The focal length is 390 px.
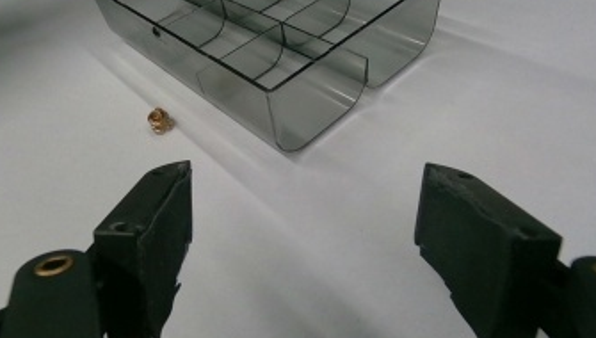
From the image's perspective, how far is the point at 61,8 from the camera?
329 mm

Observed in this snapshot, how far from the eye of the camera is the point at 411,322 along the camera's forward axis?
133 millimetres

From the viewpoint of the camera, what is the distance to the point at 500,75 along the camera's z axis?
0.686 ft

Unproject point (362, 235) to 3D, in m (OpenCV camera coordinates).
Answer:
(0.025, 0.026, 0.155)

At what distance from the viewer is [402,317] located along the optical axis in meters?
0.134

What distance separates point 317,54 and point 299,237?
0.402 feet

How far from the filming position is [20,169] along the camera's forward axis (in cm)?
19.9

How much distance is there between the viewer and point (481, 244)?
76 mm

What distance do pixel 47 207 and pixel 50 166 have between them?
0.029 m

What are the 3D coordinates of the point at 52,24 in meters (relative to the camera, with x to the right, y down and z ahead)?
(-0.210, -0.124, 0.310)

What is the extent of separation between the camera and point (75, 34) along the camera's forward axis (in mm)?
292

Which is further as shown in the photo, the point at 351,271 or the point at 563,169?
the point at 563,169

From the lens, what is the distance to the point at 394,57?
0.205m

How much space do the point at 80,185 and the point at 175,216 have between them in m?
0.133

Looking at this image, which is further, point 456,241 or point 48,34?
point 48,34

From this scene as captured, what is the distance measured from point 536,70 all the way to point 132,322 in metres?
0.223

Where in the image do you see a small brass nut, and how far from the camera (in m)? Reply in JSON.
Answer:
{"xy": [159, 120], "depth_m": 0.203}
